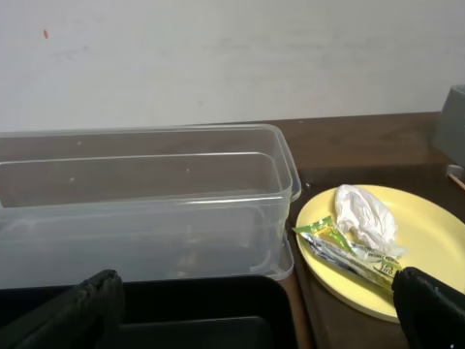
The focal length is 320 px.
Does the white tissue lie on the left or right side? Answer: right
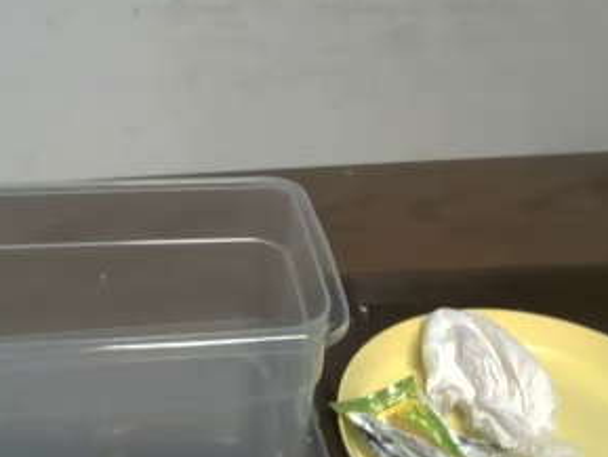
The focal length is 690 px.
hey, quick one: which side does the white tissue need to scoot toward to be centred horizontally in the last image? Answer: left
